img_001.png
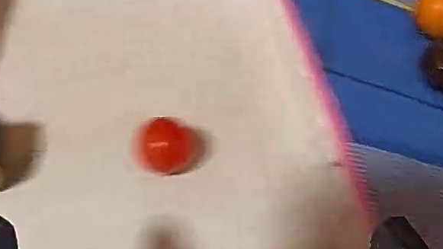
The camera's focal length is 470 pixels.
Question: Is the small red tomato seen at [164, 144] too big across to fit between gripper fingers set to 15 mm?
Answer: Yes

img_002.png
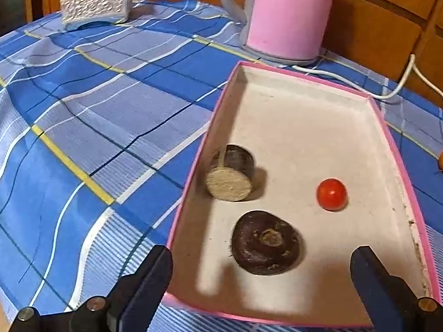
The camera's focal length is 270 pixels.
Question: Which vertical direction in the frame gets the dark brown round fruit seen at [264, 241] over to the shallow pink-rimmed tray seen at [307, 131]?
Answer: up

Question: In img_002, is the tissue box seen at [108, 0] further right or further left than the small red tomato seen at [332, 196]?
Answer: left

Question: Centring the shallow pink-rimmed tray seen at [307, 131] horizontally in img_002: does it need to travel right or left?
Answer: left

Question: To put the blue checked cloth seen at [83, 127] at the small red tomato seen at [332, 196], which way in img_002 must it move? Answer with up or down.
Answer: down

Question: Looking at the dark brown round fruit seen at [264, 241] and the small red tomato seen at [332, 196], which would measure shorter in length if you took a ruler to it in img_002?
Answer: small red tomato

